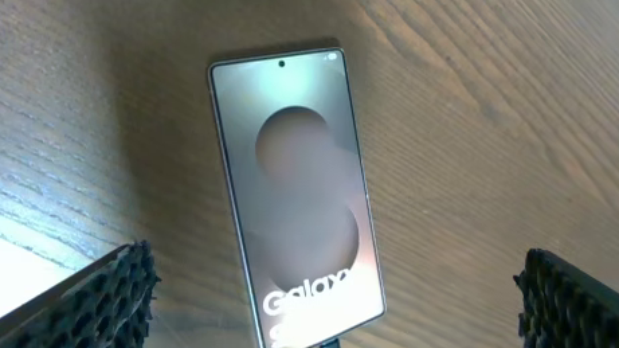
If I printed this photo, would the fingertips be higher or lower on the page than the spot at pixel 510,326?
Higher.
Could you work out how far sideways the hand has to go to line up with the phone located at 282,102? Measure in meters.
0.033 meters to the left.
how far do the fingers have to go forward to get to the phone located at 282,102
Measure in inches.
5.5 inches.
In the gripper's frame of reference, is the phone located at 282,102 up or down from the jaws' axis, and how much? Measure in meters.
0.021 meters down.
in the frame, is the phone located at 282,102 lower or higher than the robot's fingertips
Higher.
